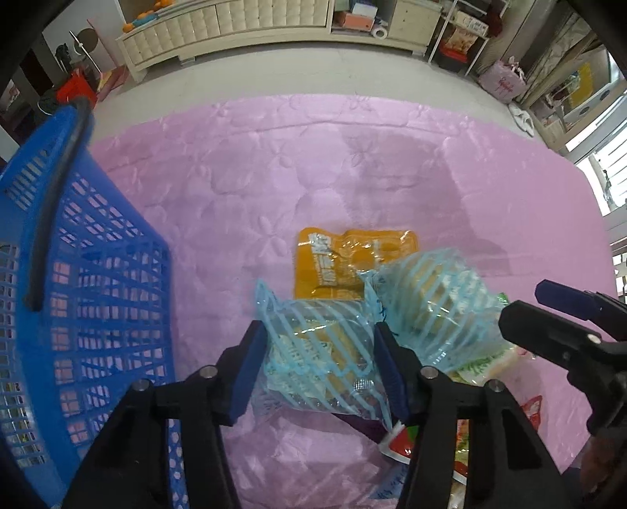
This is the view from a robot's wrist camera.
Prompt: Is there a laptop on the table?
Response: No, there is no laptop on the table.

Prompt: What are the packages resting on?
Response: They are resting on a table with a pink quilted-looking cover.

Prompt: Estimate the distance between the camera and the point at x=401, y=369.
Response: 7.8 centimetres.

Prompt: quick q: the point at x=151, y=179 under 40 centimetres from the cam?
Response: Yes.

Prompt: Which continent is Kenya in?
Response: Kenya is in Africa.

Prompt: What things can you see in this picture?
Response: There is a plastic basket, several packaged items, black gripper parts, a covered table and a long cabinet in the background.

